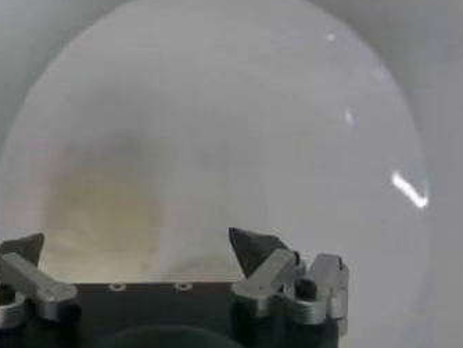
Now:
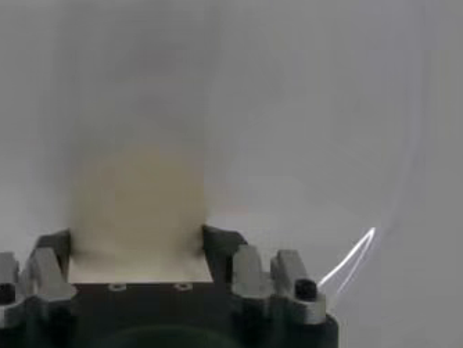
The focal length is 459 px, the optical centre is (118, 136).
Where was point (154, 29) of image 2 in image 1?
[231, 176]
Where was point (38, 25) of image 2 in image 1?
[150, 167]
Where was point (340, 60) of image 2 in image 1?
[366, 210]
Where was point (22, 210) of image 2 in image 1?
hidden
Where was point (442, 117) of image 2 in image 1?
[444, 256]
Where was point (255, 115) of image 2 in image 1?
[298, 245]
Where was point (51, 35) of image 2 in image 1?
[159, 175]
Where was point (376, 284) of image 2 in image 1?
out of view
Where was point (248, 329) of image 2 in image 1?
on the gripper
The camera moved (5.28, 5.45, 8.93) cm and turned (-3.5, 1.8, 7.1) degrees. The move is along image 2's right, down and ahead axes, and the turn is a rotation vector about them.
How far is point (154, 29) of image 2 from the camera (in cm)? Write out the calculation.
Same point in image 1: (231, 176)
Lens distortion: small
Corrected for the turn = (231, 176) rotated by (3.5, -1.8, -7.1) degrees = (218, 135)
Disparity in y = 135 - 29 = 106 px
Pixels from centre = 135 - 136 = -1 px
Depth = (focal length * move down - pixels from centre * move ahead) / disparity = (459 * 5.45 - (-1) * 8.93) / 106 = (2501.55 - (-8.93)) / 106 = 2510.48 / 106 = 23.7 cm
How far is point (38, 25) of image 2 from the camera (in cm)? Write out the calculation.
Same point in image 1: (150, 167)
Lens distortion: small
Corrected for the turn = (150, 167) rotated by (3.5, -1.8, -7.1) degrees = (137, 136)
Disparity in y = 136 - 25 = 111 px
Pixels from centre = 136 - 136 = 0 px
Depth = (focal length * move down - pixels from centre * move ahead) / disparity = (459 * 5.45 - 0 * 8.93) / 111 = (2501.55 - 0) / 111 = 2501.55 / 111 = 22.5 cm
